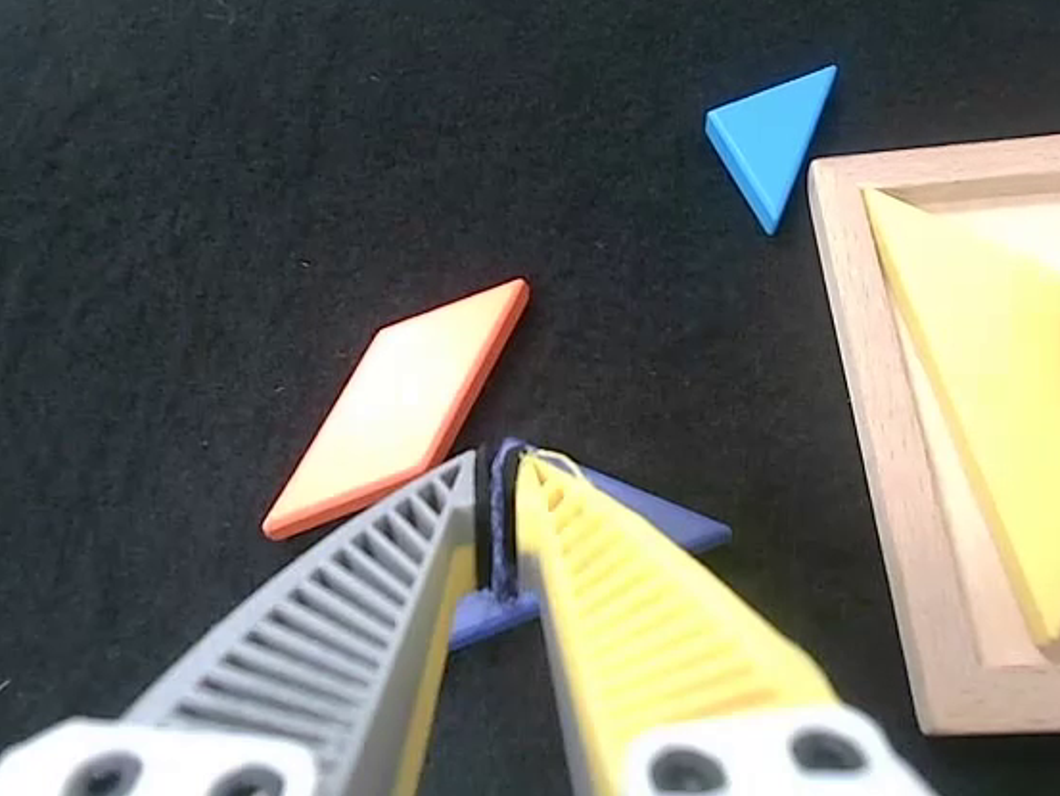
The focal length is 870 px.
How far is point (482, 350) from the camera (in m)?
0.188
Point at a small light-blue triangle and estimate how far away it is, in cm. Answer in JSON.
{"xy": [771, 135], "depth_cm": 20.3}
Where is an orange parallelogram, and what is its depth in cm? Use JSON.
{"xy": [403, 405], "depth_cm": 18.6}
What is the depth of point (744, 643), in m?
0.090
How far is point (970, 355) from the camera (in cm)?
17.3
